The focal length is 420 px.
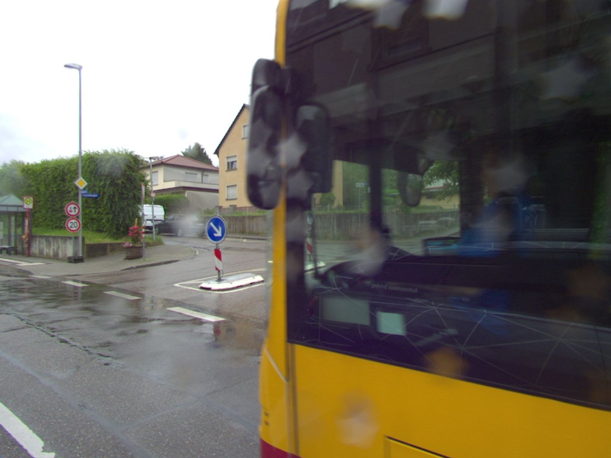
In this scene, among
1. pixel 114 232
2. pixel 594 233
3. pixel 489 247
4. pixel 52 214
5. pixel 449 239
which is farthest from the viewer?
pixel 52 214

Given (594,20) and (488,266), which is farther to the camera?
(488,266)

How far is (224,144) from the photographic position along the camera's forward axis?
39800mm

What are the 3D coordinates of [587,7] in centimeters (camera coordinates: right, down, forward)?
(80, -61, 119)

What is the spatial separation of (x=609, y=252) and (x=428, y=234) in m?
22.8

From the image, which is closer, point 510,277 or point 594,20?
point 594,20

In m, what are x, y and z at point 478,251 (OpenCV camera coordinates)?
(6.20, 0.76, 15.15)

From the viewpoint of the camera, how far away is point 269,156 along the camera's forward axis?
118ft

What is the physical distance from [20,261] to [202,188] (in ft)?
100

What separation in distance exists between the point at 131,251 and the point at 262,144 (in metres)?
21.8

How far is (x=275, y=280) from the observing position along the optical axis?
10374 millimetres

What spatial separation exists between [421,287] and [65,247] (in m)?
15.2

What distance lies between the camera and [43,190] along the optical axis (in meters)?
24.6

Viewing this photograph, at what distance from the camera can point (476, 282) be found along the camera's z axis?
29.5ft

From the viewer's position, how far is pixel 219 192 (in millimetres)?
40398

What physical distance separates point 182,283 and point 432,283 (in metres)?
6.07

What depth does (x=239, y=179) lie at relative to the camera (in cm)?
3840

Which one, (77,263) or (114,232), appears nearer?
(77,263)

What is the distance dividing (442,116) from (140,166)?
59.5 ft

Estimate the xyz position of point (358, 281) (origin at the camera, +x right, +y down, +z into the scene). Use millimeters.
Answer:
(1227, 1187, 9817)

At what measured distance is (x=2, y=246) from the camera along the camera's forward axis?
26.0m

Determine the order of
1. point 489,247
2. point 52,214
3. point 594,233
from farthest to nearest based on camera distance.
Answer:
point 52,214, point 489,247, point 594,233

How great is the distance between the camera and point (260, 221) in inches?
1005
